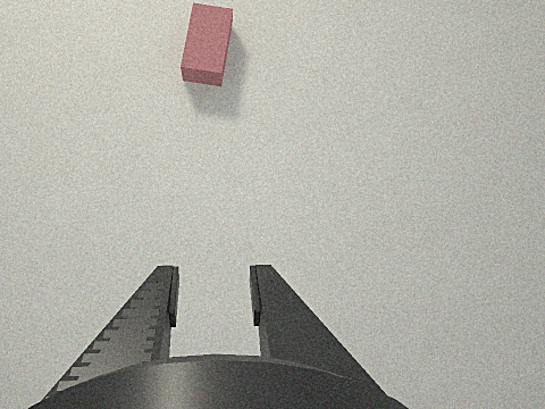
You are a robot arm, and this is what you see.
point (543, 197) left or right of hand	right
point (244, 133) left or right of hand	right
point (284, 207) left or right of hand	right
the block at (207, 44) separation from fingertips	22.6 cm
point (244, 133) along-axis distance ahead of gripper	19.9 cm
tool tip to point (284, 207) along axis	16.1 cm
forward end effector travel left to point (543, 197)	16.4 cm
